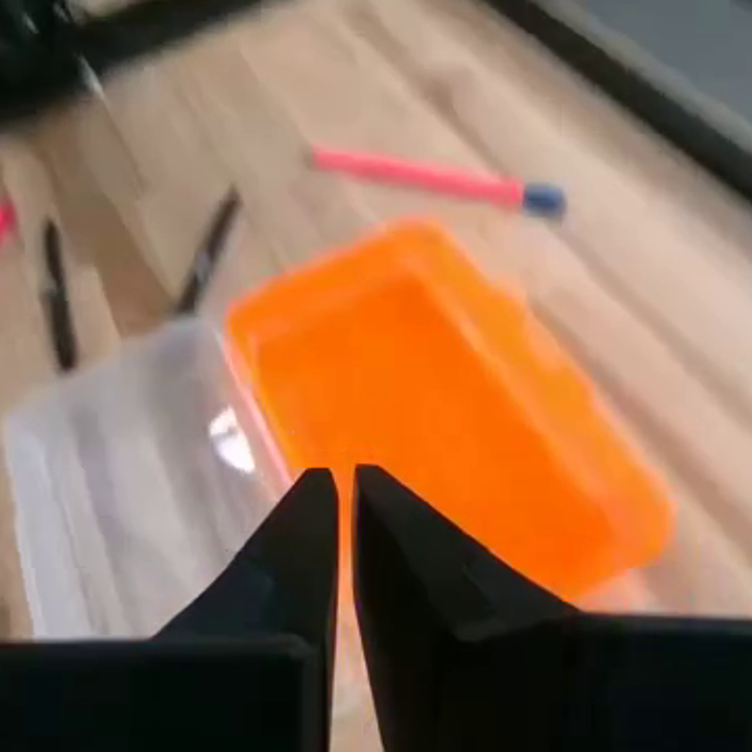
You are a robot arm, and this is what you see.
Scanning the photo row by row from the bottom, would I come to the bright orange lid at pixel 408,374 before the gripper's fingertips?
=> No
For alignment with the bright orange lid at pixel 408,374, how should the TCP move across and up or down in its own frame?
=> Right: 2.4 in; down: 2.8 in
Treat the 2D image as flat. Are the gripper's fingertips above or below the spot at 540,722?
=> Above
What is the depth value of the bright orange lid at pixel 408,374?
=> 14.4 in
